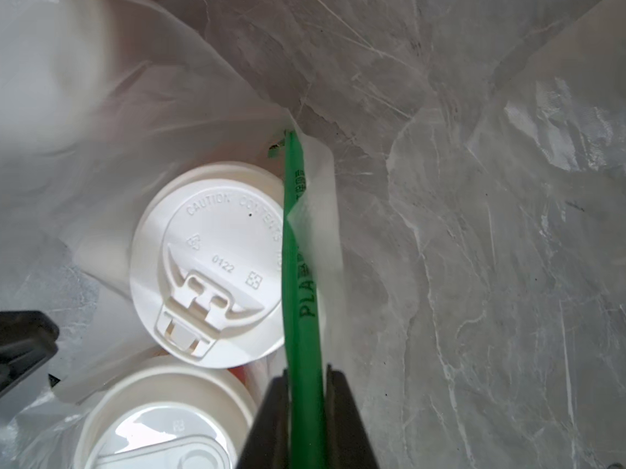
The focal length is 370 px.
From the wrist camera view, how far is the green straw near (307, 466) from the fingertips?
2.4 cm.
